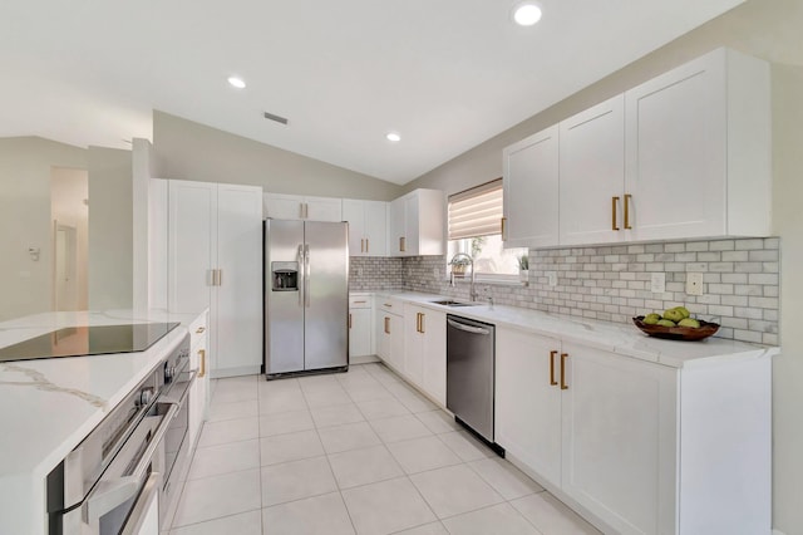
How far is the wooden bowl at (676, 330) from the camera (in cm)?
159.8
